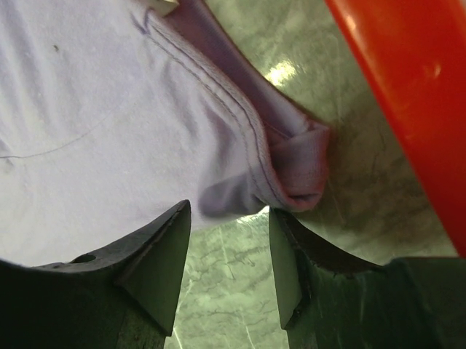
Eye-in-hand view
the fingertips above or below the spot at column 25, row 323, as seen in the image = above
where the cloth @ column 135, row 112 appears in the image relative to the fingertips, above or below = above
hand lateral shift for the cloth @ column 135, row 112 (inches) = left: 2.1
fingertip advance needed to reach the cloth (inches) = 1.9
